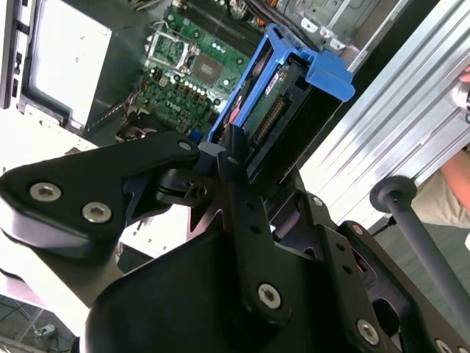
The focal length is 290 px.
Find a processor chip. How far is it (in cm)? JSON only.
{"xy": [208, 69], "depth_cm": 45.2}
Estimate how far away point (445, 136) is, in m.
0.477
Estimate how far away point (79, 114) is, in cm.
36.6
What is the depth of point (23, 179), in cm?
6.6
